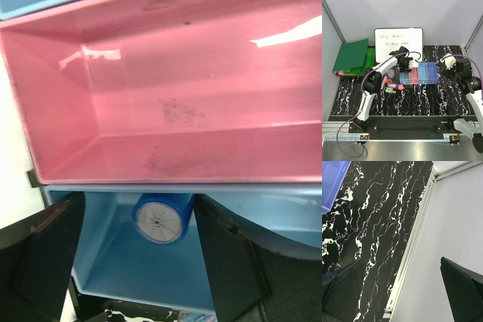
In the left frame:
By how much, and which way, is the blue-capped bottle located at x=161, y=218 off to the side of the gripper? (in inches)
right 0.4
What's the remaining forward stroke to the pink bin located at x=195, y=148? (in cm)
1.6
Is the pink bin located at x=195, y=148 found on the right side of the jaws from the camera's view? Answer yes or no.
yes
